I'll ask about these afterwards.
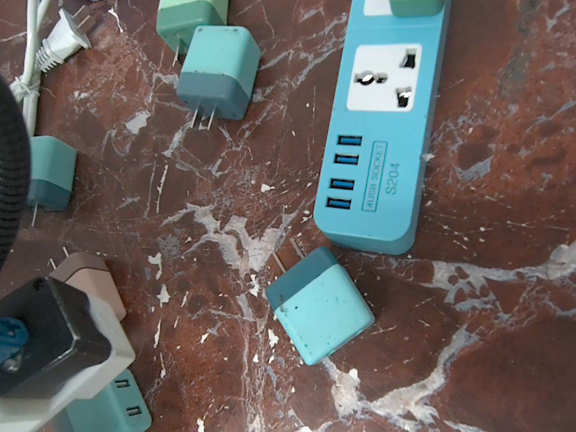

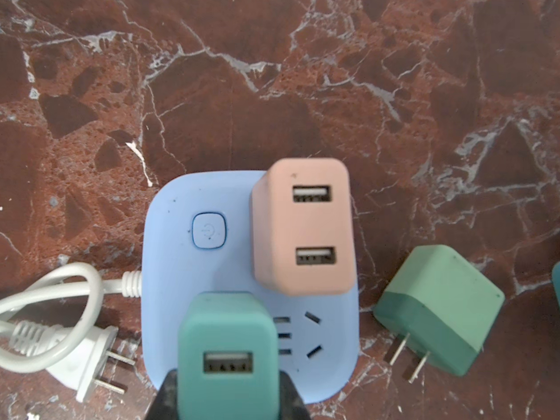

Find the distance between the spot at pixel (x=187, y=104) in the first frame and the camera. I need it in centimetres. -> 26.9 centimetres
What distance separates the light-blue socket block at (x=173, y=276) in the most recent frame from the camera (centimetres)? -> 12.6 centimetres
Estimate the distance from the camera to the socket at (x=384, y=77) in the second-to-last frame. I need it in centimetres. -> 21.1 centimetres
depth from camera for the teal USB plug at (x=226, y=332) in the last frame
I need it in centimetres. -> 7.5 centimetres
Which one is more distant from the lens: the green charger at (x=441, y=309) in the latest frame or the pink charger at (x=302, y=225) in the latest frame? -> the green charger
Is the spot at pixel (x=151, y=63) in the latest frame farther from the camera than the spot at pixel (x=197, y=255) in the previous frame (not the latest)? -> no
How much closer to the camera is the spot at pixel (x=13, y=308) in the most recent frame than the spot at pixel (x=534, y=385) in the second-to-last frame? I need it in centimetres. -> 5.0 centimetres
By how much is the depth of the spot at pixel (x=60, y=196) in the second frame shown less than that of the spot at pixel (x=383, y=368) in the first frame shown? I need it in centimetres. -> 5.6 centimetres
